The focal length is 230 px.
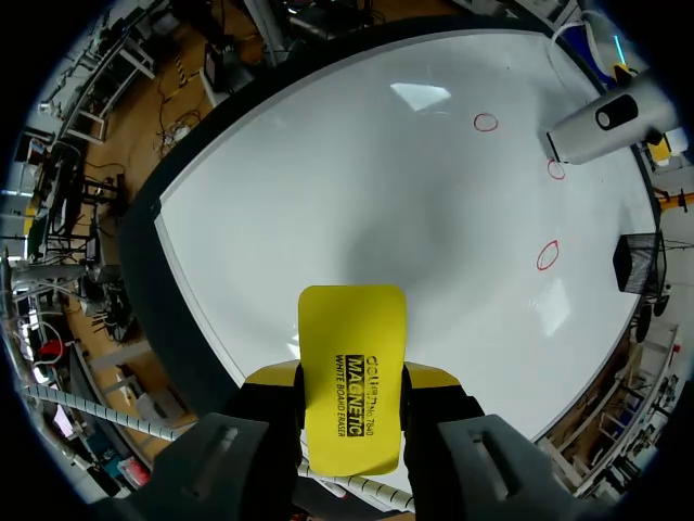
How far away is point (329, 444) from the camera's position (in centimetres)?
8.6

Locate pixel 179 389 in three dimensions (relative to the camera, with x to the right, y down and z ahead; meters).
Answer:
(-0.241, 0.171, 0.214)

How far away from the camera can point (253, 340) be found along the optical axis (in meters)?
0.202

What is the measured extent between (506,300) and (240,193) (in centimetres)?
28.3

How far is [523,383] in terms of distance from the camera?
7.30 inches

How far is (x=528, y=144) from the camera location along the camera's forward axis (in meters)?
0.178

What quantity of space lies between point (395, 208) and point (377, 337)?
126 mm

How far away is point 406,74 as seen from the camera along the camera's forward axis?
0.184m

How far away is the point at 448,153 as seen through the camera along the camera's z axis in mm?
186

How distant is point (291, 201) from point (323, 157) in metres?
0.050

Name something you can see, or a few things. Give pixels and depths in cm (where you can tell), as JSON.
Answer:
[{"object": "eraser", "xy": [354, 381], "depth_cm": 9.3}, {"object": "probe", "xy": [605, 121]}]

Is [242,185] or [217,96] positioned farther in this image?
[217,96]

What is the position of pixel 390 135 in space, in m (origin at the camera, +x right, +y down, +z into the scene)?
(0.036, -0.123, 0.188)

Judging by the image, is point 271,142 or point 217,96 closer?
point 271,142

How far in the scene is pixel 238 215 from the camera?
0.200 metres

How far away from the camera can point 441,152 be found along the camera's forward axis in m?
0.186

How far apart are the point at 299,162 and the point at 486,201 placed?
0.591ft

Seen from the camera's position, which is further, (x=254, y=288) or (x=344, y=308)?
(x=254, y=288)
